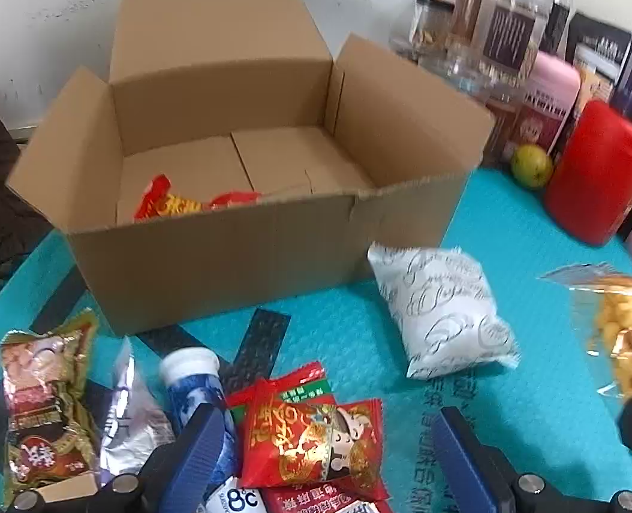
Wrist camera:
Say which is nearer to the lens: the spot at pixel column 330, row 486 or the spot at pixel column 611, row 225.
The spot at pixel column 330, row 486

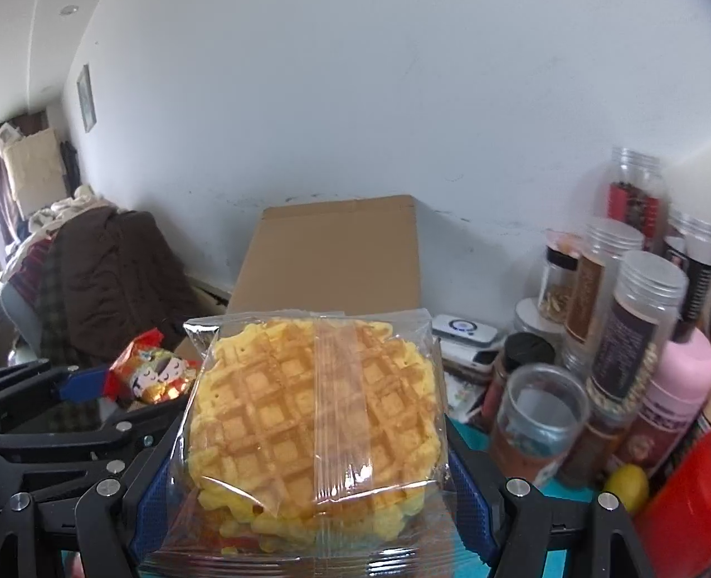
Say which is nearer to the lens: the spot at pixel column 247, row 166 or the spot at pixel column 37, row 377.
The spot at pixel column 37, row 377

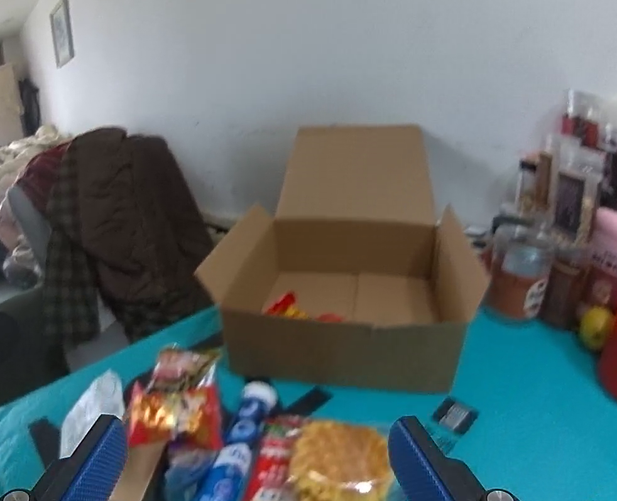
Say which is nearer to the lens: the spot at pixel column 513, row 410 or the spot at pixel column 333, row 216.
The spot at pixel column 513, row 410

